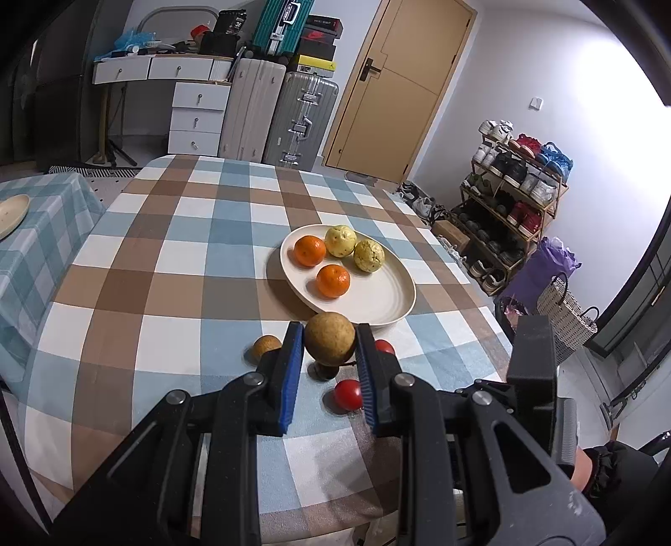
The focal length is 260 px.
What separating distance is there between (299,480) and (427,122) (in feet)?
9.247

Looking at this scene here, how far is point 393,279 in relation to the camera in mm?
397

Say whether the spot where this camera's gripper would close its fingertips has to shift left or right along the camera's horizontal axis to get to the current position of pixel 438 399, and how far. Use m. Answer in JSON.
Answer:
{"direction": "right", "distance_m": 0.034}

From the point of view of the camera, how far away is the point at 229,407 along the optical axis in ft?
0.207

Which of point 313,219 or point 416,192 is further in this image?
point 416,192

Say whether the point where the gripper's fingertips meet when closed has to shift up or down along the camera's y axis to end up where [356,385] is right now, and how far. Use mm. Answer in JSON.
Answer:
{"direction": "down", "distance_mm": 76}

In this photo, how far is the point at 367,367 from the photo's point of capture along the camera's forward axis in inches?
3.53

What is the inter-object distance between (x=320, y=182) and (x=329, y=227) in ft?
0.852

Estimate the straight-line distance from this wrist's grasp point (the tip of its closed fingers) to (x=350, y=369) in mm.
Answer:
151

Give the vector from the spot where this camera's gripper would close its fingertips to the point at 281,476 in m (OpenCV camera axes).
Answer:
(-0.037, 0.135, 0.022)

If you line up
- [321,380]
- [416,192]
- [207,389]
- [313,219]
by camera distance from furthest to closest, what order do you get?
1. [416,192]
2. [313,219]
3. [321,380]
4. [207,389]

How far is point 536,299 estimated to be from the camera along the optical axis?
106.8 cm

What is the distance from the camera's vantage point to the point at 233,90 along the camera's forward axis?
120.1 cm

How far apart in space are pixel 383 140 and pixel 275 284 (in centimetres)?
236.2

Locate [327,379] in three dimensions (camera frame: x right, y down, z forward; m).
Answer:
(-0.001, 0.115, 0.238)

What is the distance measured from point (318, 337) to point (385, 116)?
2.469 m

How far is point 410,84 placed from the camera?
6.179 feet

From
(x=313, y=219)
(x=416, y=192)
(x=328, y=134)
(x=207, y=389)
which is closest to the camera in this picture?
(x=207, y=389)

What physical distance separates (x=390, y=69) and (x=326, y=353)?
2.453m

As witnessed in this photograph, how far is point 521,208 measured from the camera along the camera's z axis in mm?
1233

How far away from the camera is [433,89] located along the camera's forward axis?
195.5 cm

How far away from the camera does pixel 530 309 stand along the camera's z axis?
0.954 meters

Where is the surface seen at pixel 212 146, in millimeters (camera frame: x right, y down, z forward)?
(-743, -754, 1422)

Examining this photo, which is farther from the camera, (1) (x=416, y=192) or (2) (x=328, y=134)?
(1) (x=416, y=192)

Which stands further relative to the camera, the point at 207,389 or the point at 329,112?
the point at 329,112

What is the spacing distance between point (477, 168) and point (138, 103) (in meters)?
2.699

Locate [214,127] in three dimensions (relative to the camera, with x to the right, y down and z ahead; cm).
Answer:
(-70.9, -85.0, 133.5)
